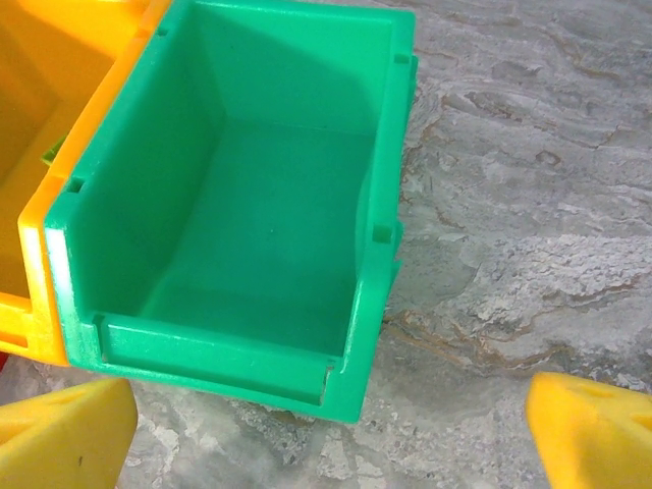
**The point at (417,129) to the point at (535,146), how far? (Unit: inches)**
2.9

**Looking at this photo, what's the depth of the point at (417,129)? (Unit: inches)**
10.1

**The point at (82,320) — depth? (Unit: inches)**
5.9

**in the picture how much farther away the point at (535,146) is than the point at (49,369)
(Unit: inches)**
2.2

